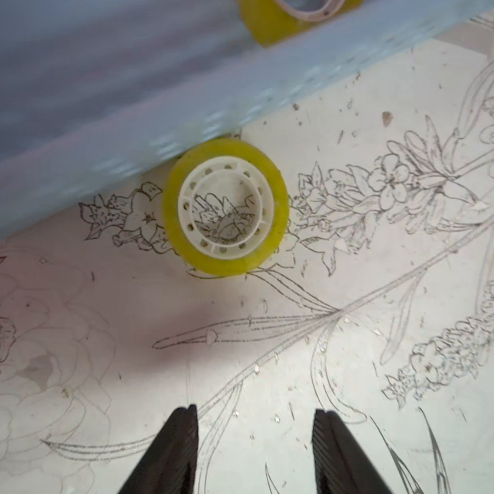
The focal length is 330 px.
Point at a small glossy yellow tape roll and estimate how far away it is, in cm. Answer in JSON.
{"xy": [222, 146], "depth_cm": 13.2}
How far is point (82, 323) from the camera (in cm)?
13.3
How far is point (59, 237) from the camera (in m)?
0.129
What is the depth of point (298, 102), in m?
0.141
